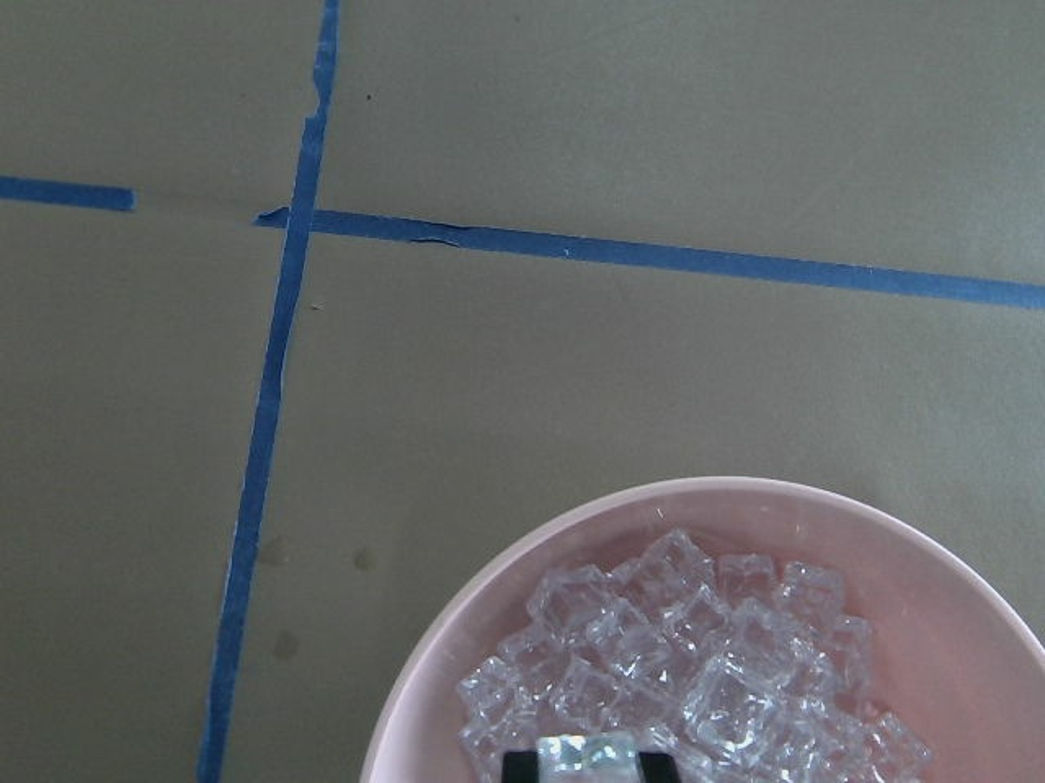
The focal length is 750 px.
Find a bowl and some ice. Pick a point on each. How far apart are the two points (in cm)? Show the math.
Bowl: at (959, 664), depth ≈ 23.4 cm
Ice: at (745, 575), depth ≈ 26.6 cm
Gap across the image ≈ 6.1 cm
Depth gap = 26.6 − 23.4 = 3.2 cm
Total distance = √(gap across the image² + depth gap²) = √(6.1² + 3.2²) = 6.9 cm
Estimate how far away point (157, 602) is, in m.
0.302
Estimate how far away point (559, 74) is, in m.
0.332
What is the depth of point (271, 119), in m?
0.329
